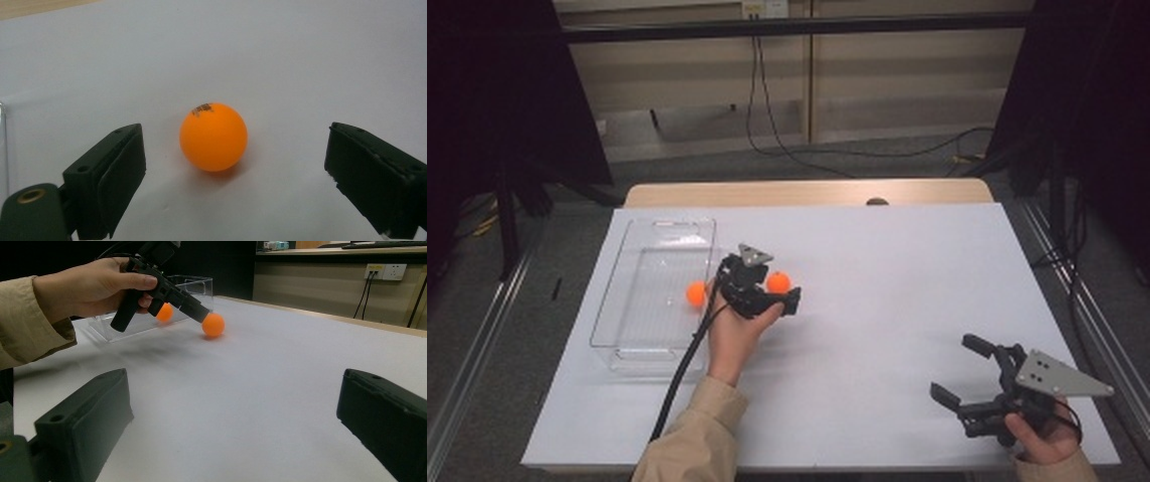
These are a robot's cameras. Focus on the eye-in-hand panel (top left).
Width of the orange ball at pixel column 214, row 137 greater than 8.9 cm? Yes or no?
No
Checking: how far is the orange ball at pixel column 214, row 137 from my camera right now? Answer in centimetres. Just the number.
11.4
